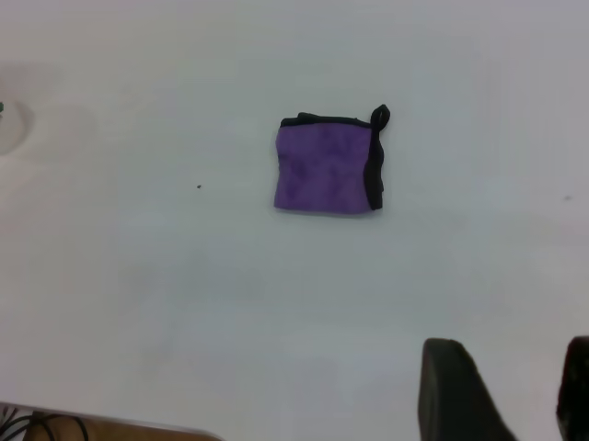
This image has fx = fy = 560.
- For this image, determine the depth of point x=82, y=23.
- 74.9 centimetres
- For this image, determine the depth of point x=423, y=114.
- 61.8 centimetres
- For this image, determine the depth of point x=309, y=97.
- 64.5 centimetres
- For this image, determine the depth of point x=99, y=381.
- 49.0 centimetres
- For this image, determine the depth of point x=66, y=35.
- 74.0 centimetres
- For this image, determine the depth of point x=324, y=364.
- 48.1 centimetres
